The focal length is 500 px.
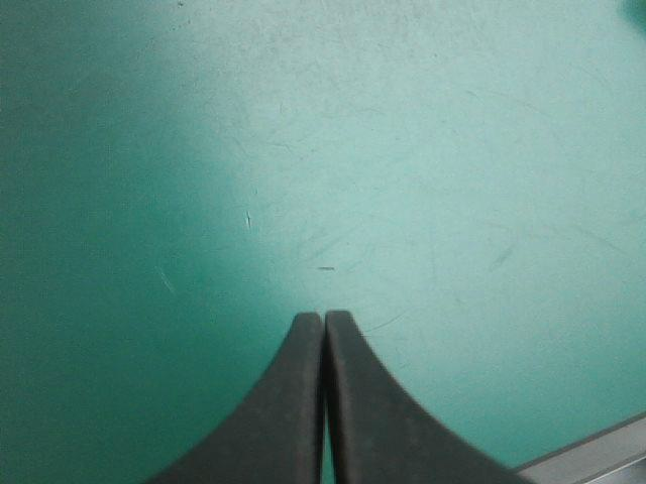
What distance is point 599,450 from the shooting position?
25.7cm

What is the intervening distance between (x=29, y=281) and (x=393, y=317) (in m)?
0.192

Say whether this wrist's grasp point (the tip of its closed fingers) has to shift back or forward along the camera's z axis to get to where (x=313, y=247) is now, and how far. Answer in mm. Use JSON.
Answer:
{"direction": "forward", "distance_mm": 154}

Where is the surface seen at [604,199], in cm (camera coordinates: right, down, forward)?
(16.2, -1.0, 28.7)

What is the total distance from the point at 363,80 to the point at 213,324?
0.530ft

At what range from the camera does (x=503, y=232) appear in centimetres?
28.1

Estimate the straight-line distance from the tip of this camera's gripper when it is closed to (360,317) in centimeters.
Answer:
15.1

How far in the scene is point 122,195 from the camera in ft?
0.898

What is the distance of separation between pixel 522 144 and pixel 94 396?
0.269 m

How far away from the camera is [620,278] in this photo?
27.9 centimetres

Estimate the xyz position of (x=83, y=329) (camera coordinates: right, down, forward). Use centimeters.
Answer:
(-12.2, 5.8, 26.0)

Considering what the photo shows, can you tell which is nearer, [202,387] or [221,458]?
[221,458]

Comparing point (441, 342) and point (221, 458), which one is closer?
point (221, 458)

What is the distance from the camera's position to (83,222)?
0.270m

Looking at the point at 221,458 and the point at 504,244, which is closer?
the point at 221,458

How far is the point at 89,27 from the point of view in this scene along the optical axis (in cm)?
28.8

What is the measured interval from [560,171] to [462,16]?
0.357ft

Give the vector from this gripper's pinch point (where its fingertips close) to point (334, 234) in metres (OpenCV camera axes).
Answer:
(0.007, -0.022, 0.156)

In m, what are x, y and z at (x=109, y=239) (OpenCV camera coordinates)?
(-0.112, 0.012, 0.269)

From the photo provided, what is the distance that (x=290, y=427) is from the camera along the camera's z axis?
7.1cm

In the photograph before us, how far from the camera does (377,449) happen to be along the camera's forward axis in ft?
0.212

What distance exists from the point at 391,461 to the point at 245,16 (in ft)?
0.921

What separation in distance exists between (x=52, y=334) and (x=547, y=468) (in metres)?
0.261

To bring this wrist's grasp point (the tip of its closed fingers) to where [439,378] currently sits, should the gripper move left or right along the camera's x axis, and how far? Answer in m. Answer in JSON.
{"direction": "right", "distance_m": 0.062}

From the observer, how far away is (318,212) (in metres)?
0.278
